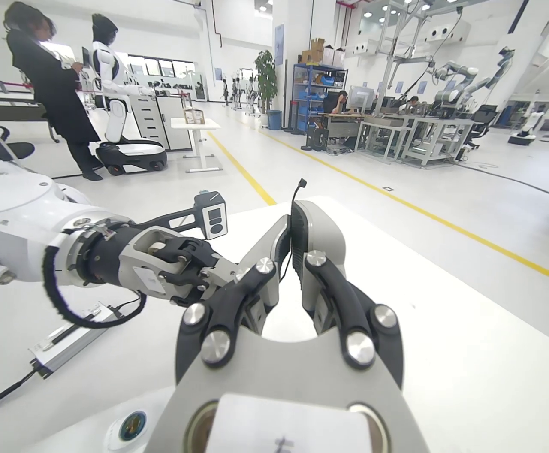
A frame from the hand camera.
* **the spot at (248, 118) depth (from camera):** 21.1 feet
* **range to the spot at (103, 21):** 6.3 feet
* **the spot at (444, 123) camera distance:** 10.7 feet
* **range the spot at (428, 360) to the spot at (260, 22):** 26.7 feet
* **lens-to-spot at (260, 22) distance:** 18.9 feet
